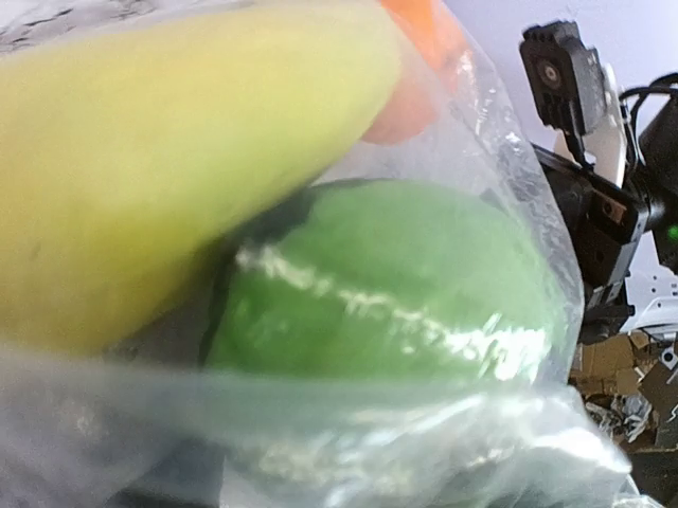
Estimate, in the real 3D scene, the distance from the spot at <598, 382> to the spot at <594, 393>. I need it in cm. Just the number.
16
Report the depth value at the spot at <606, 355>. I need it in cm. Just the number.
206
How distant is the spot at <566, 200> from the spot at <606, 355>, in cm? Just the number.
271
